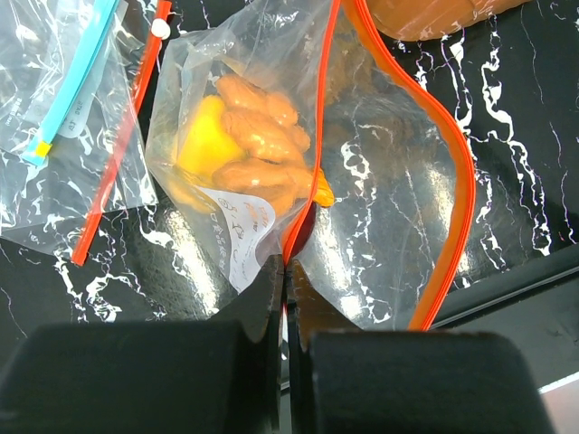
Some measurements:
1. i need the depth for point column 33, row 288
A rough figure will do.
That's 35 cm.
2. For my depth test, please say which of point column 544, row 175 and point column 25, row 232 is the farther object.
Point column 544, row 175 is deeper.
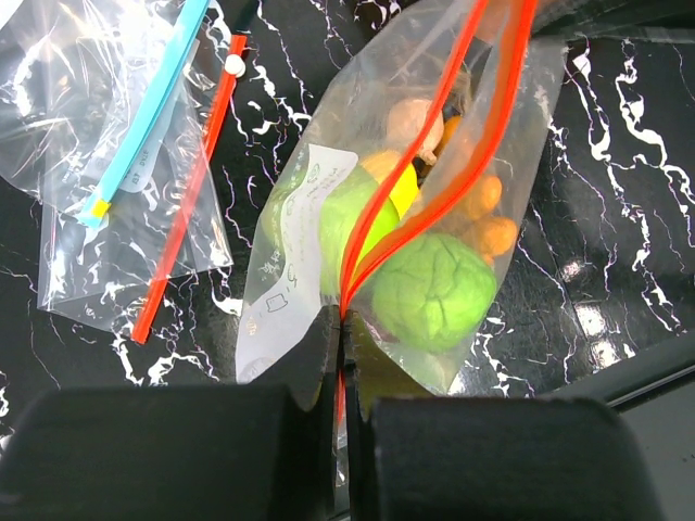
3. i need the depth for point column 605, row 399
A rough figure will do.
That's 37 cm.
